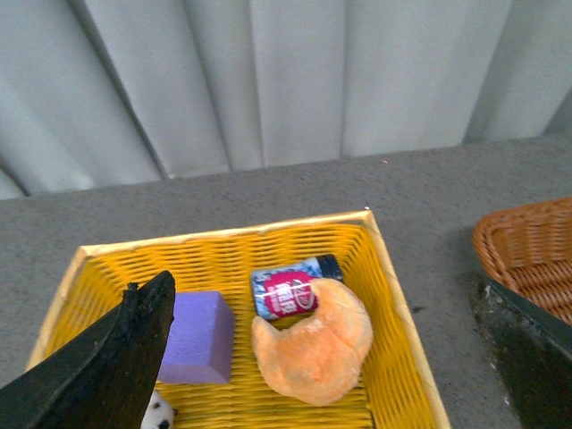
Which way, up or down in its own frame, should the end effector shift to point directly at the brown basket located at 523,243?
down
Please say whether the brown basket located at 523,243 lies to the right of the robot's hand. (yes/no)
yes
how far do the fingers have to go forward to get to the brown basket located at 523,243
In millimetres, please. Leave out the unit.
197
